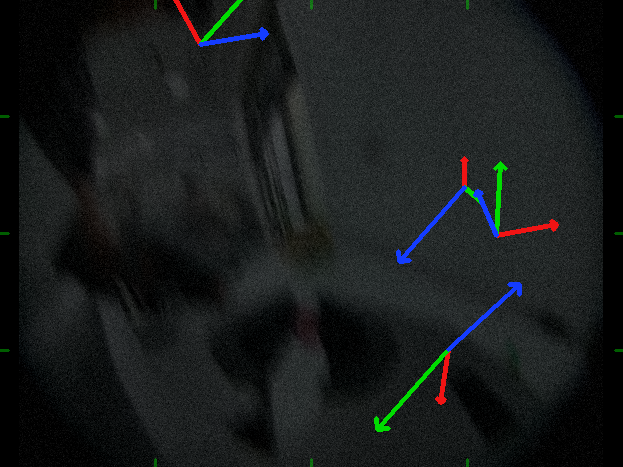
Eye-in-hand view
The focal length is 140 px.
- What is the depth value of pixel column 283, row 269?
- 643 mm
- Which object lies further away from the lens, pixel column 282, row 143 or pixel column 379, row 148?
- pixel column 282, row 143
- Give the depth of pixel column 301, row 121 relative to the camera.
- 1373 mm
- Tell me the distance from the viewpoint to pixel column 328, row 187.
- 824 mm
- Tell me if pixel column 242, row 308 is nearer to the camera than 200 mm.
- yep
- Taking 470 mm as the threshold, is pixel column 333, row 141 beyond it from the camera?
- yep
